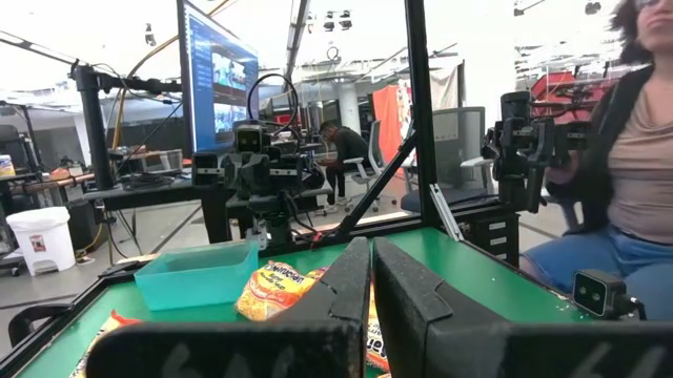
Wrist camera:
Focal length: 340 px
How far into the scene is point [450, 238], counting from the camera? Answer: 2.4 feet
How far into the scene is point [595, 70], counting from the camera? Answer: 11.3 feet
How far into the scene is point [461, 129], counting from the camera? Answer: 8.2 feet
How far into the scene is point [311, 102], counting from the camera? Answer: 14.1 feet
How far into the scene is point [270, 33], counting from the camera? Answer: 13.1 feet
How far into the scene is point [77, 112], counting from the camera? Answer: 13.8 feet
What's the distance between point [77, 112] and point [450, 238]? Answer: 16.6 feet
